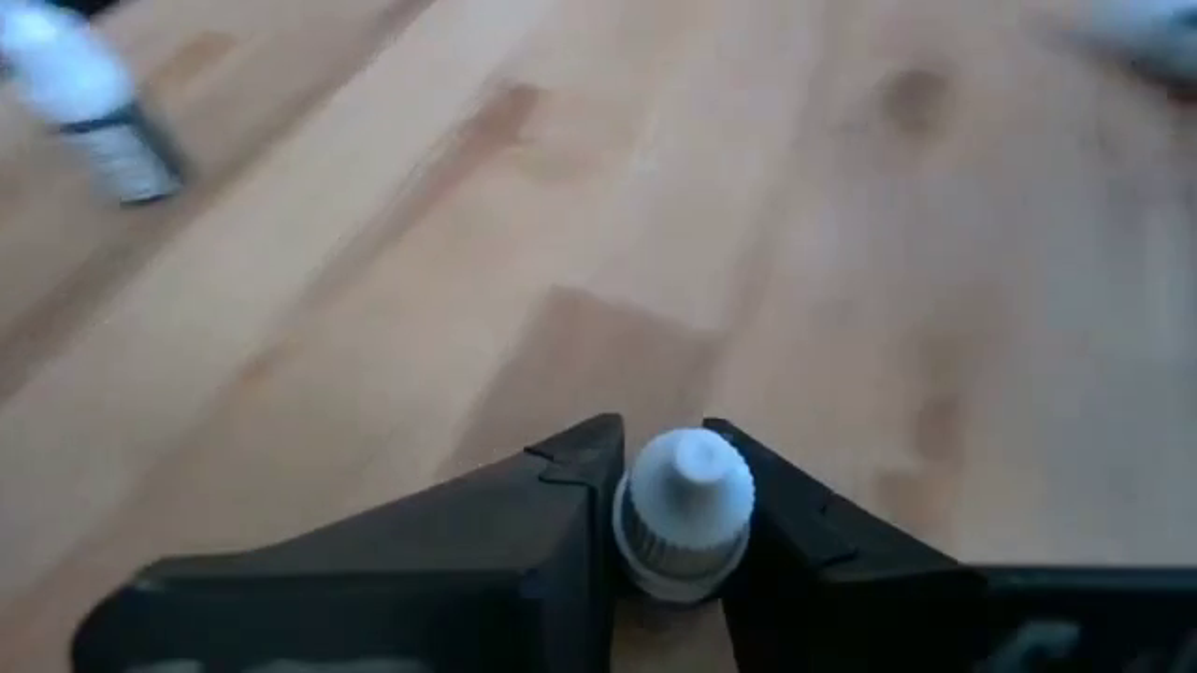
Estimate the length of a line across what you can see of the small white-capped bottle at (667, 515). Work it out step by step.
Actual size ≈ 1.7 cm
Edge pixels: (612, 515), (752, 515)
Apparent size = 752 - 612 = 140 px
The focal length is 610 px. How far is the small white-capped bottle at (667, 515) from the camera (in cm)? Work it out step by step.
Depth = focal length * actual size / apparent size = 610 * 1.7 / 140 = 7.4 cm
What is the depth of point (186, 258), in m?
0.144
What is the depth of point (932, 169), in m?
0.163
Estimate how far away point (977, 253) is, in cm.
14.6
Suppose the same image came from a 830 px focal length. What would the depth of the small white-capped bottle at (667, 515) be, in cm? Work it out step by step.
Depth = focal length * actual size / apparent size = 830 * 1.7 / 140 = 10.1 cm
